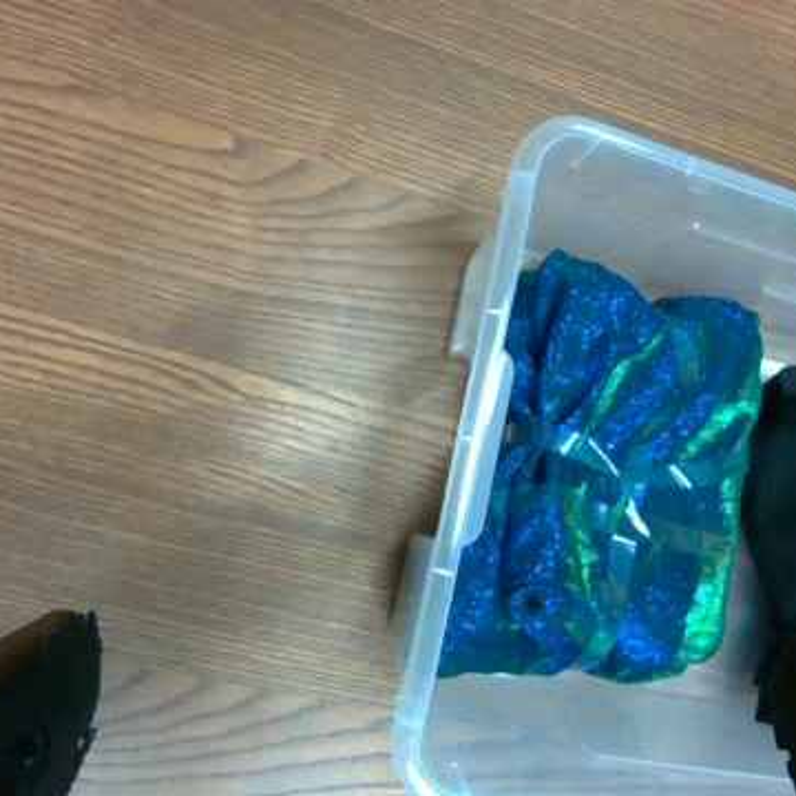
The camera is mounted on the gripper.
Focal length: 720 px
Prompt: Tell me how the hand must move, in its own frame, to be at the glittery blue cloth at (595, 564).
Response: Right: 7.2 cm / down: 14.7 cm / forward: 20.0 cm.

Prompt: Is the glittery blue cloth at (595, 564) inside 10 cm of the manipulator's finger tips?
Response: No.

